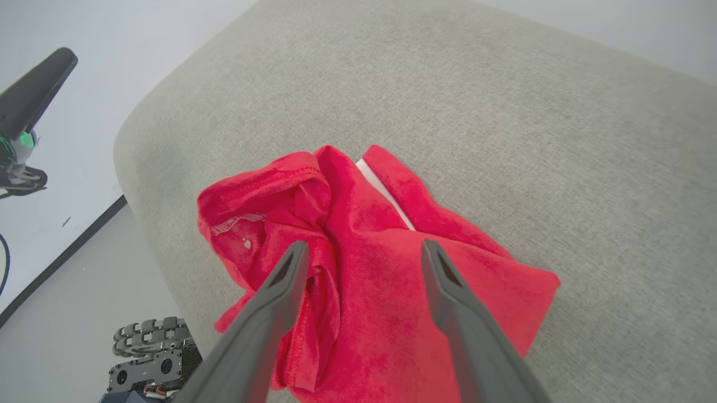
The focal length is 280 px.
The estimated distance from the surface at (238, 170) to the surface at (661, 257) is 14.0 inches.
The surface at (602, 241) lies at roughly 7.0 inches from the camera.
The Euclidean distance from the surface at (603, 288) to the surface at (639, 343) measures 1.3 inches.
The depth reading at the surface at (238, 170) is 11.9 inches.
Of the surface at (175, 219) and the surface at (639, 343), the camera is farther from the surface at (175, 219).
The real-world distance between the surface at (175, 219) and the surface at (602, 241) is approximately 15.9 inches.
